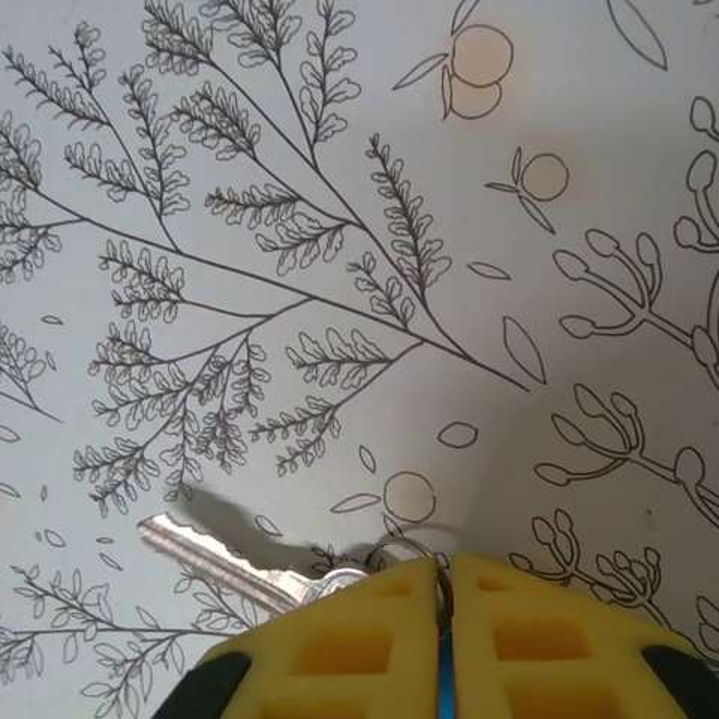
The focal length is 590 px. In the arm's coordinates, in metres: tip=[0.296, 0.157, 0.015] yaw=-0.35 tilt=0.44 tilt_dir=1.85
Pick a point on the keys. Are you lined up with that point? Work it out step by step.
Keys: pixel (214, 548)
Where the gripper would land: (449, 571)
Gap right in the image ≈ -0.046 m
Gap up in the image ≈ -0.001 m
Image right, in the arm's axes = (cos(yaw), sin(yaw)) = (cos(-0.35), sin(-0.35)) = (0.939, -0.343)
Image up, in the arm's axes = (-sin(yaw), cos(yaw)) = (0.343, 0.939)
Move = gap right × image right + gap up × image up = -0.046 × (0.939, -0.343) + (-0.001) × (0.343, 0.939) = (-0.044, 0.015) m
Goal = tip + move = (0.296, 0.157) + (-0.044, 0.015) = (0.252, 0.172) m
Distance to move = √((-0.044)² + 0.015²) = 0.046 m
Lined up (within 0.02 m)? 0.046 ≥ 0.02, so no
